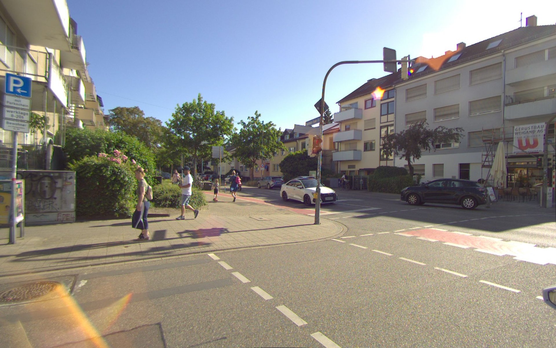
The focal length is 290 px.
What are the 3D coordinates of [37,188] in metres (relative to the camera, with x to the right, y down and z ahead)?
(-6.59, 0.31, 7.75)

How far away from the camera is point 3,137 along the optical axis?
10182mm

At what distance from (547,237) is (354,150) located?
105ft

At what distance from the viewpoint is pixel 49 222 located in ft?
25.5

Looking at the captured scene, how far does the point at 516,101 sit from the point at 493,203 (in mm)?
10653

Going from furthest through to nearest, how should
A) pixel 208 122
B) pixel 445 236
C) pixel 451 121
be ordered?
1. pixel 208 122
2. pixel 451 121
3. pixel 445 236

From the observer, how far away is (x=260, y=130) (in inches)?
1668

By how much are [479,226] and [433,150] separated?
2396 centimetres

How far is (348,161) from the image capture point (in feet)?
135

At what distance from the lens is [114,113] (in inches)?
2384

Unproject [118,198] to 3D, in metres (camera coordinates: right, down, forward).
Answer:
(-5.03, 0.68, 8.86)

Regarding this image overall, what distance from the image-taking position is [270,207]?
12.7 m

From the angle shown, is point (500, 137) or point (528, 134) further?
point (500, 137)

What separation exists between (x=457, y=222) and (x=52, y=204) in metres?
12.2

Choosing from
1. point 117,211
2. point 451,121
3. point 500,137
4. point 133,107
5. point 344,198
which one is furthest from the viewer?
point 133,107

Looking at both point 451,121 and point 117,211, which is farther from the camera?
point 451,121

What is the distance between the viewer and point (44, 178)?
307 inches

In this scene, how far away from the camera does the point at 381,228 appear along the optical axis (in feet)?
28.7

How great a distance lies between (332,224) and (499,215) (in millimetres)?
6873

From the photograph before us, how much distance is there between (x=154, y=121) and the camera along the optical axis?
6626 centimetres

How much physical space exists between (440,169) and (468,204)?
1689 cm

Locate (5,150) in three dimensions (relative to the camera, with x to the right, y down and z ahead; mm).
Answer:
(-8111, -709, 8410)
